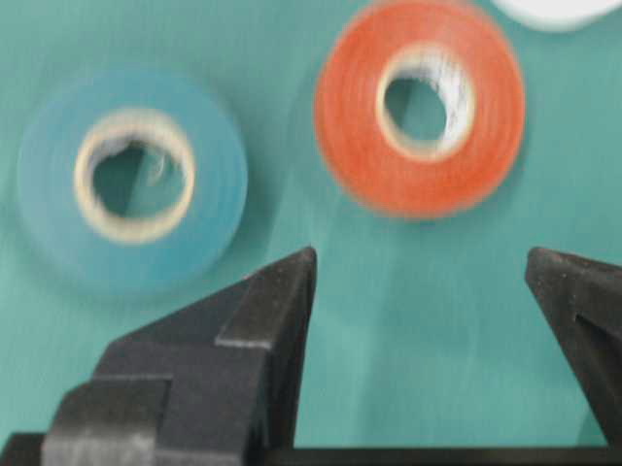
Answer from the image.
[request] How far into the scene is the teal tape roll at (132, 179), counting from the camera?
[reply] around 8.6 in
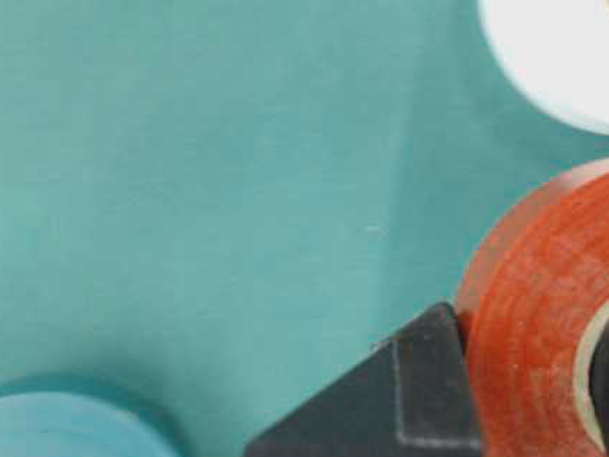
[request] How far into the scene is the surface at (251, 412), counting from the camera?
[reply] around 8.7 in
